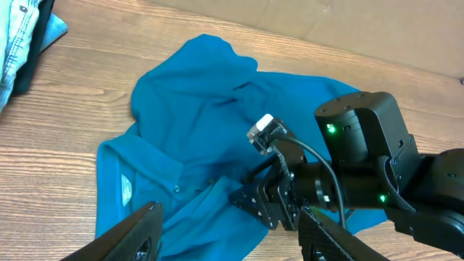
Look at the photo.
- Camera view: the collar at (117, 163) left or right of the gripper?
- Left.
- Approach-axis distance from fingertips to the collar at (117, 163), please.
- ~239 mm.
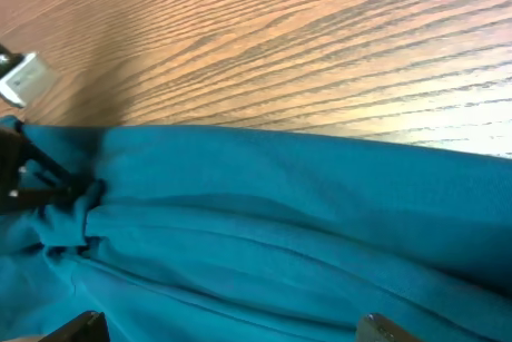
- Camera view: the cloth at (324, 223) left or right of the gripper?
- Right.
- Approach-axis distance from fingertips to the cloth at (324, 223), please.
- ~123 mm.
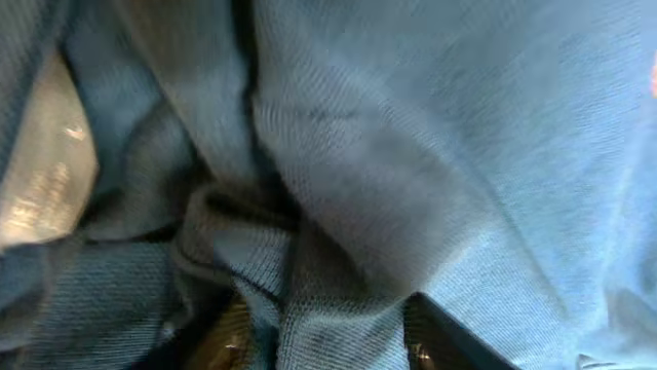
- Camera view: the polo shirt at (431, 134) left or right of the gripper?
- Right.
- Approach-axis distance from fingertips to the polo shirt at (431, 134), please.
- ~29 mm.
